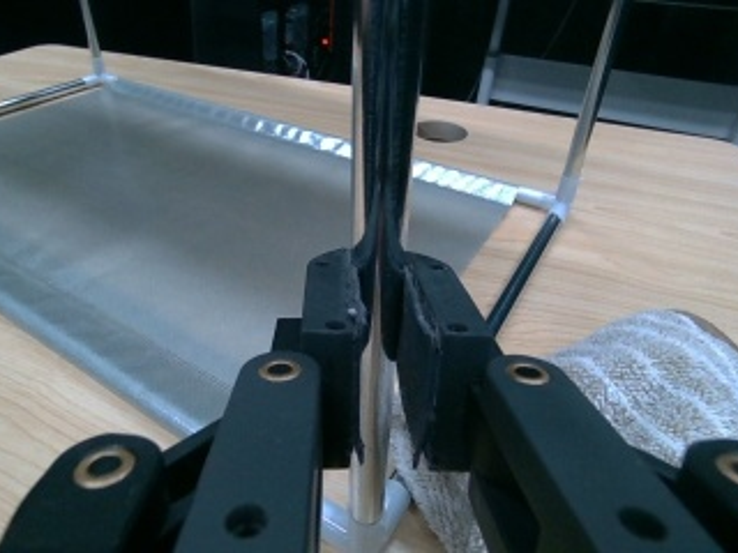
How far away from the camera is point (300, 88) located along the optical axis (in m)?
0.529

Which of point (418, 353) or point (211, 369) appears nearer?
point (418, 353)

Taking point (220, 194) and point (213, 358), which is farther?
point (220, 194)

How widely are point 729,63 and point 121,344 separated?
1.838 m

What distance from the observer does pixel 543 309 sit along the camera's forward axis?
0.266 meters

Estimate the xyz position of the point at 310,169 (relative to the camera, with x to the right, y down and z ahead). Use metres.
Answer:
(-0.045, -0.082, 0.380)

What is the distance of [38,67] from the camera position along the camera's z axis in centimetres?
55.0

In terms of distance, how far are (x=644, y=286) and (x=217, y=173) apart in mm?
287

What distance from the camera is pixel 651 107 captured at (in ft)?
5.154

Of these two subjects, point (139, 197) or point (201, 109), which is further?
point (201, 109)

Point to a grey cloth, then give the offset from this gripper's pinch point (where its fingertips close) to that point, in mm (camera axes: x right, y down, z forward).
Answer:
[651, 355], offset (90, 19, 55)

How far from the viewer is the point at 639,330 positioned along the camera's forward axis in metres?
0.180

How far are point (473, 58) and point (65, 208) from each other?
165.3 cm

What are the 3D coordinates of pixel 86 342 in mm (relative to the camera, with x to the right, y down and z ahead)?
(-133, 31, 227)

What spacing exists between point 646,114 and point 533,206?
1.501 m

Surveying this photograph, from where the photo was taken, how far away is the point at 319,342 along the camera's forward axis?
3.01 inches

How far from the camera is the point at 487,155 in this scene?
1.371ft

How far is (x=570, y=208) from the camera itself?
35.2 centimetres
